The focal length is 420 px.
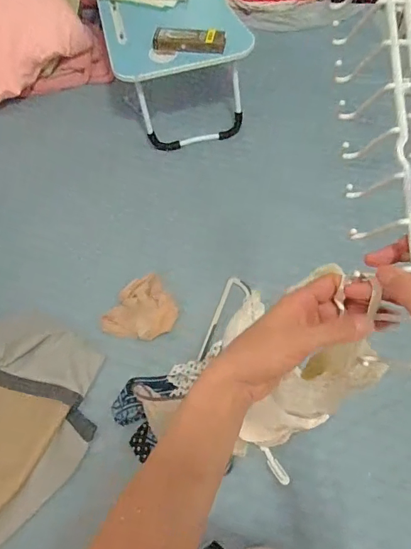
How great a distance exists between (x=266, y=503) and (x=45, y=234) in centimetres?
94.4

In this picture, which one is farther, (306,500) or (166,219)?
(166,219)

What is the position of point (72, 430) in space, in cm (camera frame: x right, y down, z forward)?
(-27.0, 31.7, 85.3)

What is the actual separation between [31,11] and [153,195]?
0.668 m

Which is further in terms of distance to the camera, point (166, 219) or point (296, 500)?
point (166, 219)

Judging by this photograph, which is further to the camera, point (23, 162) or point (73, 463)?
point (23, 162)

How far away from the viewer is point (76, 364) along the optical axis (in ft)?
3.052

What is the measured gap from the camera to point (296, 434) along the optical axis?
84.6 cm

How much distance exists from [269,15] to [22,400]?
4.796 ft

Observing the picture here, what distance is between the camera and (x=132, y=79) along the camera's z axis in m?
1.133

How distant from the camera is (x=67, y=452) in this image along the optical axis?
0.839 meters

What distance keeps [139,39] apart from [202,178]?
1.383 feet

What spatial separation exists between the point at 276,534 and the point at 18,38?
4.968ft

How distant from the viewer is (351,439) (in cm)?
80.5

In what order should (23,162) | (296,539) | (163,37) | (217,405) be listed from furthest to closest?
1. (23,162)
2. (163,37)
3. (296,539)
4. (217,405)

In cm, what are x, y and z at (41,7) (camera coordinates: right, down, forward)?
(-50.3, -81.9, 129.0)

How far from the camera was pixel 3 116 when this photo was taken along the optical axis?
1.387 metres

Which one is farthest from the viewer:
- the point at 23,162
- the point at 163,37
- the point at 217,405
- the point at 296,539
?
the point at 23,162

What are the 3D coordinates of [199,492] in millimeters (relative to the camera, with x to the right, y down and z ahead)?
(-5, 166, 322)

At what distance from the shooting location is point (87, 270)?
4.250 ft

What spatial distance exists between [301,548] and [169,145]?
43.01 inches

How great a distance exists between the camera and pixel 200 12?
1.181 meters

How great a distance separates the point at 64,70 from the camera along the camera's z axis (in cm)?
140.7
